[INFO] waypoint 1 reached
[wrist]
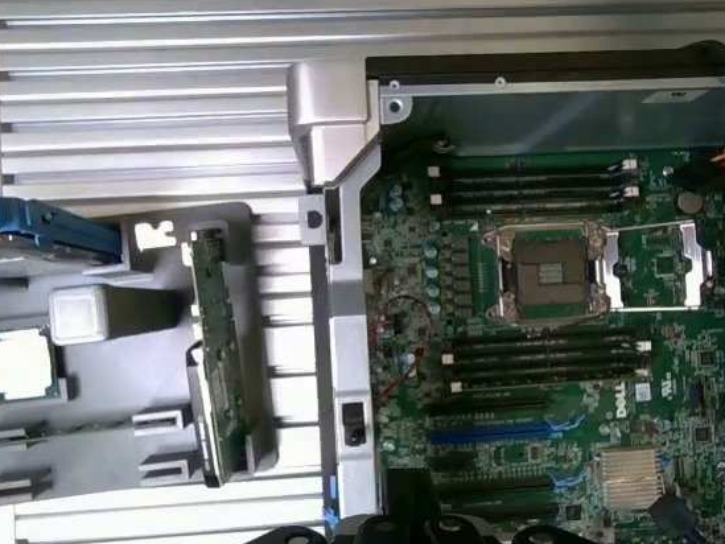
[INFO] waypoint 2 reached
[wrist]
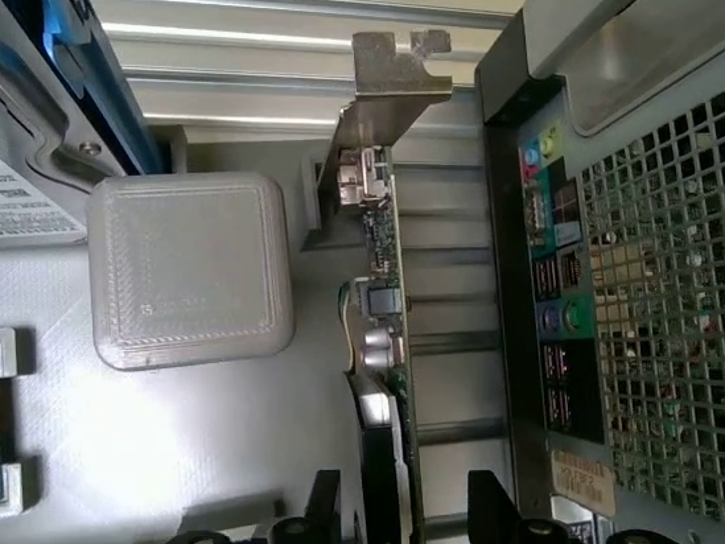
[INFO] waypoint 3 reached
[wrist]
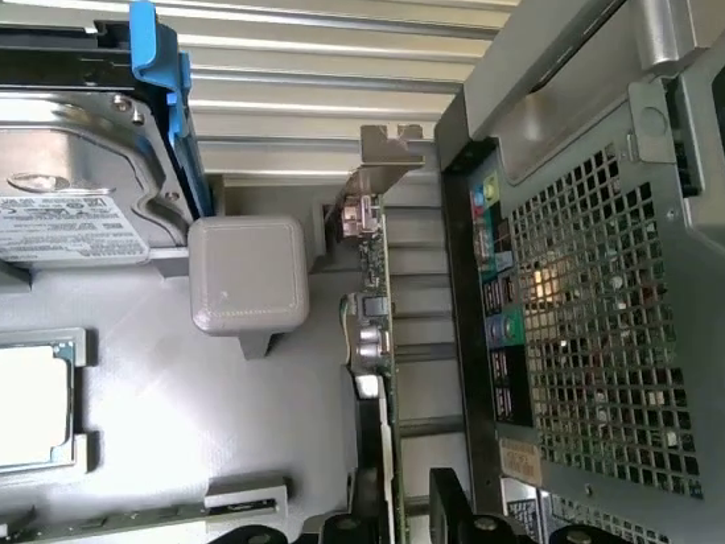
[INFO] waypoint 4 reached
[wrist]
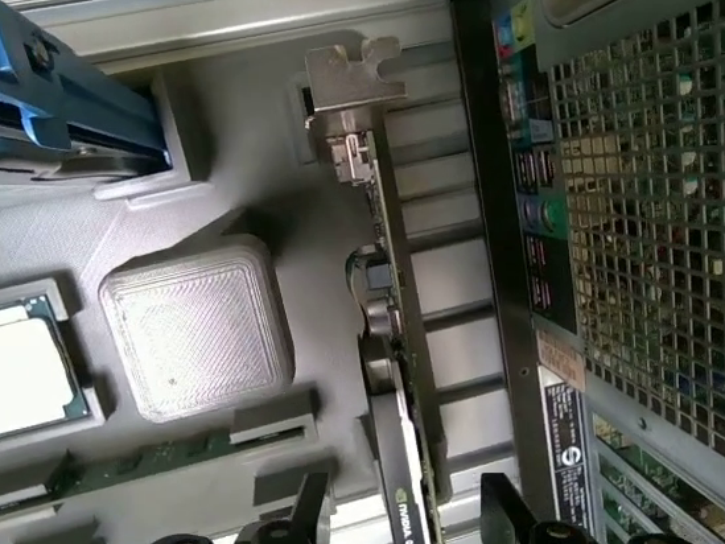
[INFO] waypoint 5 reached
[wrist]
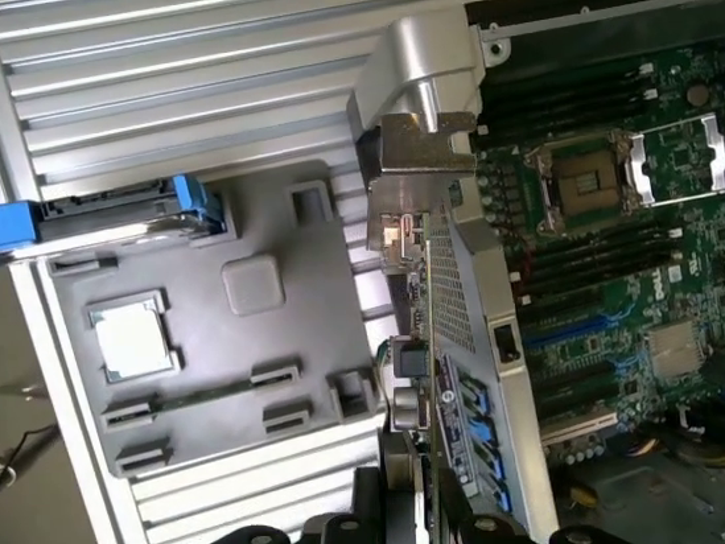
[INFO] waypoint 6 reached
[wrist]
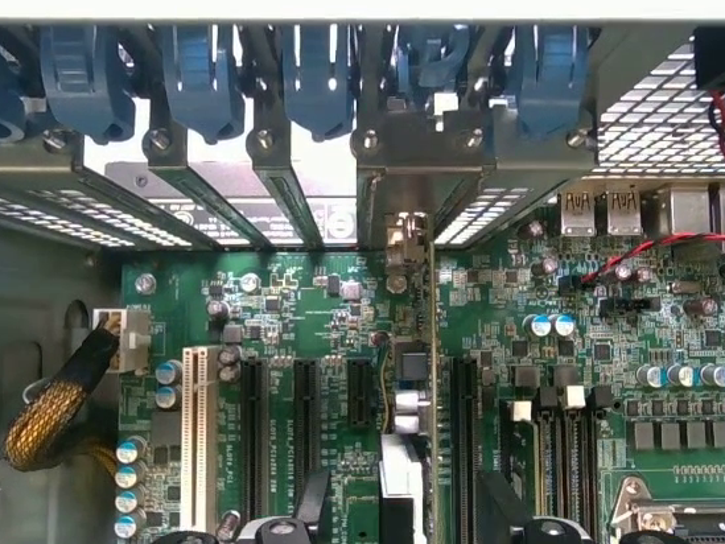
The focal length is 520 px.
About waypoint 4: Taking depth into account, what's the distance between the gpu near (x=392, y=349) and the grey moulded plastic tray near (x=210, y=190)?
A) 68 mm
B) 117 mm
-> B
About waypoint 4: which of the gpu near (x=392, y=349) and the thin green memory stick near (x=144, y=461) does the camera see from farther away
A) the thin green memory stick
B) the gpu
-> A
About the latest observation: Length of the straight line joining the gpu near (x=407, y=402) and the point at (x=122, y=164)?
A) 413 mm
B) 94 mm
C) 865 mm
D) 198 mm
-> B
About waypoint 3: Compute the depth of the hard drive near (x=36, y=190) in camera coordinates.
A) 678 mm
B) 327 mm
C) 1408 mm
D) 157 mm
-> D
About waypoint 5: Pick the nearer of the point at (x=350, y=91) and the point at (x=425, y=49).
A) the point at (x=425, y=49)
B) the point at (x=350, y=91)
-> A
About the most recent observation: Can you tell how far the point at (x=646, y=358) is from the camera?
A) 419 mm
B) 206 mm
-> B
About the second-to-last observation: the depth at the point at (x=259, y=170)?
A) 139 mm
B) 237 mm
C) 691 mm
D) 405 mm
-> D
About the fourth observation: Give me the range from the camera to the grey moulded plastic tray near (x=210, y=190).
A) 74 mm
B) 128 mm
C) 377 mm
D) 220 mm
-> D
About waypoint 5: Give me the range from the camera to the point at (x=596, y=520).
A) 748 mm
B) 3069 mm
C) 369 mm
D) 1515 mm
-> C
